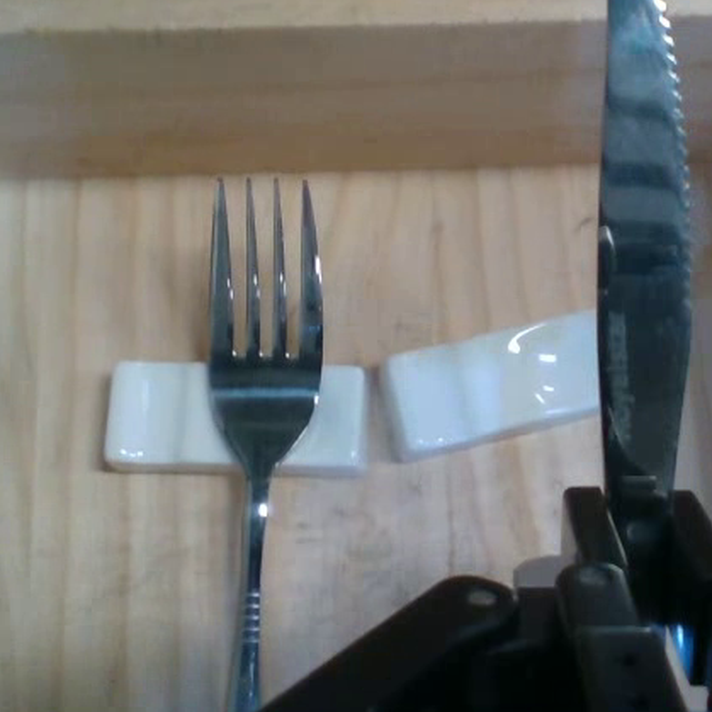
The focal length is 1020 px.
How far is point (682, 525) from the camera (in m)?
0.165
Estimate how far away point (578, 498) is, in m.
0.180
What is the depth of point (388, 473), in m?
0.314
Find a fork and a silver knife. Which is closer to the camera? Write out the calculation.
Fork: pixel (265, 408), depth ≈ 29.4 cm
Silver knife: pixel (644, 228), depth ≈ 16.8 cm
Comparison: 16.8 < 29.4
Closer: silver knife
